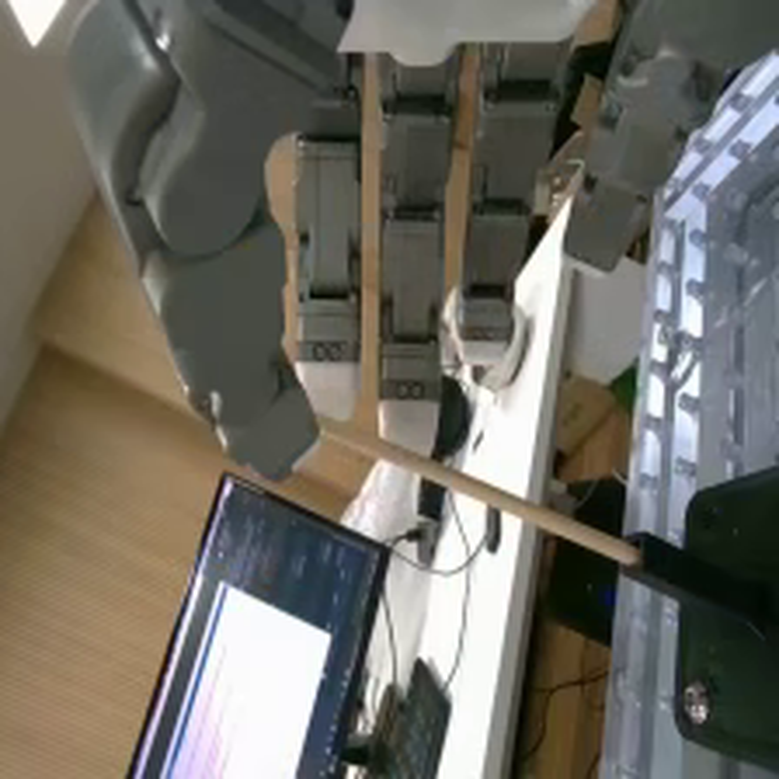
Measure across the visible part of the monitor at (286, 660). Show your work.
Physical size ≈ 31.7 cm
Endpoints: (178, 626), (357, 683)
Apparent size = √((357 - 178)² + (683 - 626)²) = 188 px
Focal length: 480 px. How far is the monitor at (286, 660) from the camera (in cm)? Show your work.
Distance = focal length · physical size / apparent size = 480 · 31.7 / 188 = 80.9 cm
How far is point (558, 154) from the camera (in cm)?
230.4
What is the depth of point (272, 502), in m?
0.857
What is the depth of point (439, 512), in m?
0.888
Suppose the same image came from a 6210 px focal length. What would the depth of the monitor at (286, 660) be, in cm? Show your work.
Distance = focal length · physical size / apparent size = 6210 · 31.7 / 188 = 1047.1 cm
